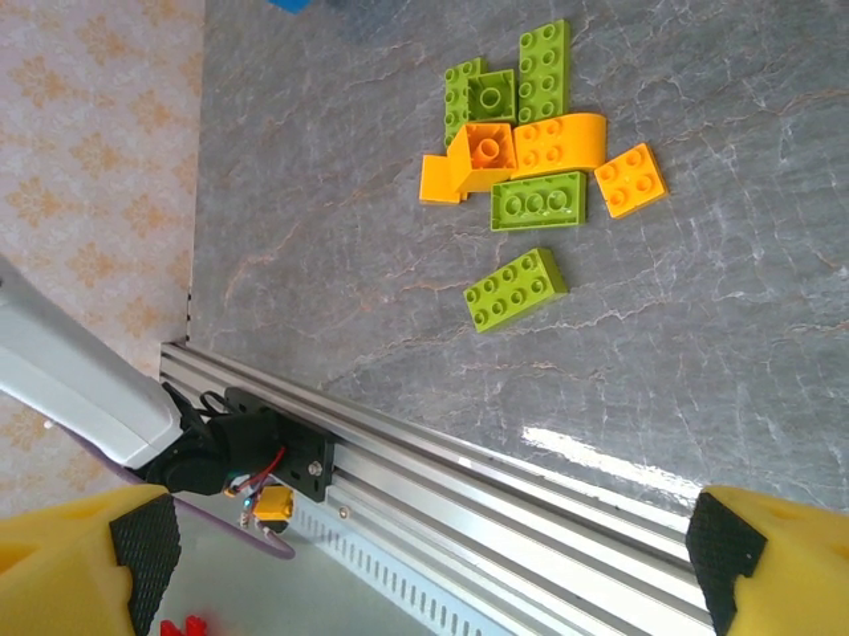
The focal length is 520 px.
If the orange brick at (632, 184) were slid sideways to the farther side edge of the photo, which edge would it reach, right or left?
=> left
Which of the image's two halves, left or right, should you print if you want the orange brick at (632, 184) out of the print?
=> left
Is 'go right' good advice for getting the gripper to the green brick at (528, 281), judging by the camera view?
=> yes
